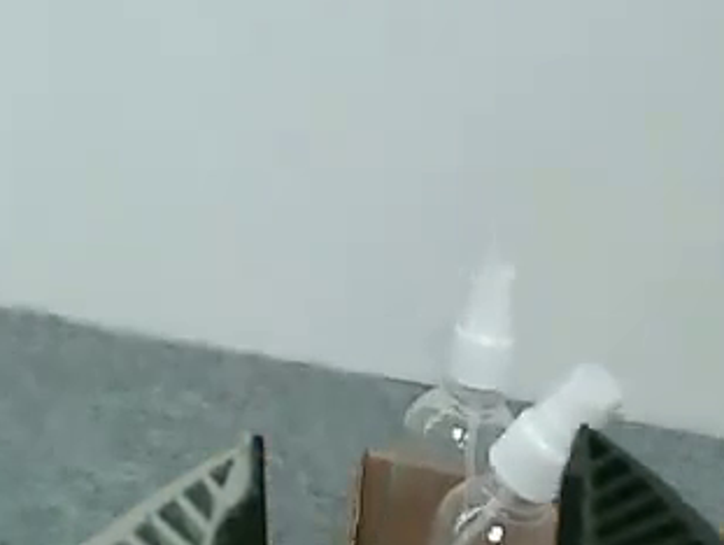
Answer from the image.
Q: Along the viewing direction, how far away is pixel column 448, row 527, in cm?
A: 32.2 cm.
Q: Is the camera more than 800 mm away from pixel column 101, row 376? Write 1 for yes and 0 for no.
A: 0
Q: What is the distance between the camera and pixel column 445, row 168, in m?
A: 0.524 m.
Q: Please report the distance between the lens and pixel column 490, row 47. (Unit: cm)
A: 50.0 cm.
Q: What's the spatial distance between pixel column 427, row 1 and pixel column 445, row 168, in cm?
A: 8.3 cm.
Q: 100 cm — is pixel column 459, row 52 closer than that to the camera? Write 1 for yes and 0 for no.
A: 1
